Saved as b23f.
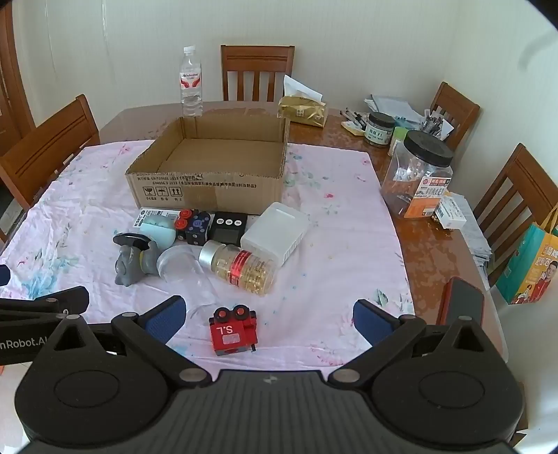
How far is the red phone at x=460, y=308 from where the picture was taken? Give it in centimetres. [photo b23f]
around 29.4 cm
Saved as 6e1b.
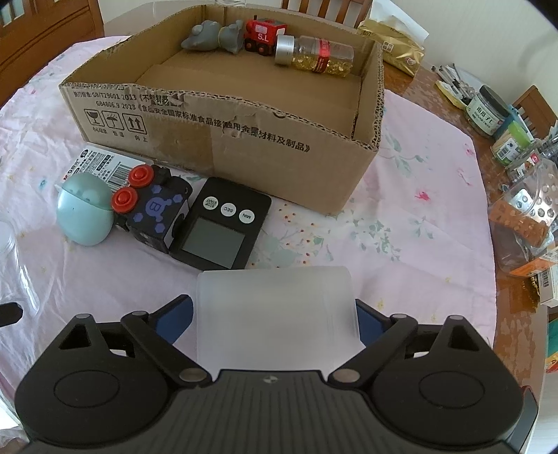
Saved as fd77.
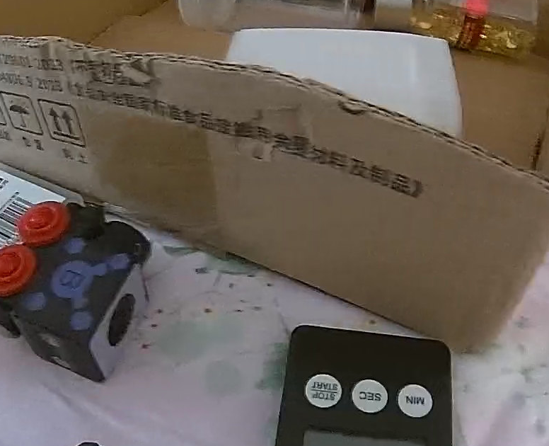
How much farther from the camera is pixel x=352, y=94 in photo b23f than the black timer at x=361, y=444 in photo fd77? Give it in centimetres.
114.4 cm
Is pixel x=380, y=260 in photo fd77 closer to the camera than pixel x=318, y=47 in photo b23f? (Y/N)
Y
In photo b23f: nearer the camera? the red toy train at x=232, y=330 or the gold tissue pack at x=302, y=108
the red toy train
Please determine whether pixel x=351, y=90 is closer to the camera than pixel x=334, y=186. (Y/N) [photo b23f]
N
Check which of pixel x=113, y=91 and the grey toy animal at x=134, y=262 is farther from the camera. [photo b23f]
pixel x=113, y=91
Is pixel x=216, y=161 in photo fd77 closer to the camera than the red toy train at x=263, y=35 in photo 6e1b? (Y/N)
Y
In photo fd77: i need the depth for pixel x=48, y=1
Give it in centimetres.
around 23.8 cm
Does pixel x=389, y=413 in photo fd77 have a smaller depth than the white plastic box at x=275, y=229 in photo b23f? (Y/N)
Y
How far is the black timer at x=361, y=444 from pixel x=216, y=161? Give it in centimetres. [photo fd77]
around 9.1 cm
